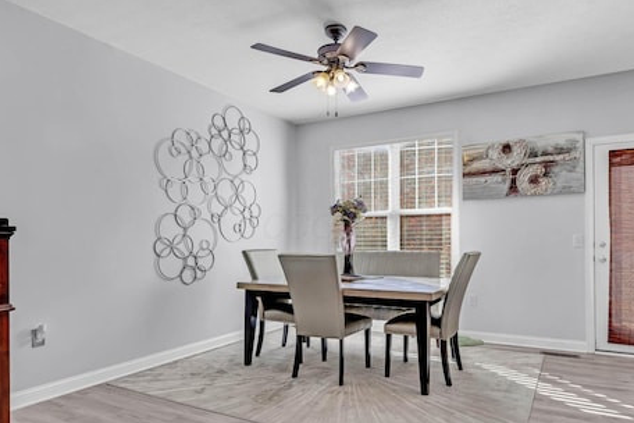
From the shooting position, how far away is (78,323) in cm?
328

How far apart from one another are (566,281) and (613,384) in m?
1.14

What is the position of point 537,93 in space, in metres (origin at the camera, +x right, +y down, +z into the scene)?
(2.17, -1.15, 4.18)

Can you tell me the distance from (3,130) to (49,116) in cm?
31

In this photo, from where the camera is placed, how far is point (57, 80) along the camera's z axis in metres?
3.24

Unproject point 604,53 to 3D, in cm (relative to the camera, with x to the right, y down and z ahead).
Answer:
(233, -127, 341)

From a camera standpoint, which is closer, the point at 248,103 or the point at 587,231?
the point at 587,231

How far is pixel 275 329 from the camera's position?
5.07 metres

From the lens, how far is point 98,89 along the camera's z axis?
3.49 m

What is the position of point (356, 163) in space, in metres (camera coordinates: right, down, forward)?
(0.50, -0.58, 5.37)

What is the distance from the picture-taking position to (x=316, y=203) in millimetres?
5569

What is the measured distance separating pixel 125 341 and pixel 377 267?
225 cm

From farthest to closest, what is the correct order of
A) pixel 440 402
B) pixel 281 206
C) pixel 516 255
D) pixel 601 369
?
pixel 281 206, pixel 516 255, pixel 601 369, pixel 440 402

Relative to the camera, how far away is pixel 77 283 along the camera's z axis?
328 centimetres

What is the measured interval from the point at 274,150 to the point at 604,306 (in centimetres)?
386

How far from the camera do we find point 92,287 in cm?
338

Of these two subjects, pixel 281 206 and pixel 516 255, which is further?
pixel 281 206

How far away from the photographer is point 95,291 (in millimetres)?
3396

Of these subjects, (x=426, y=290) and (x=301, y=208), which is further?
(x=301, y=208)

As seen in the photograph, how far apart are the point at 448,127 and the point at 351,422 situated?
130 inches

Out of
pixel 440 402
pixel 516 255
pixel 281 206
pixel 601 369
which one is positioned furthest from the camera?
pixel 281 206

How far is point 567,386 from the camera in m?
2.98

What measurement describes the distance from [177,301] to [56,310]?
41.3 inches
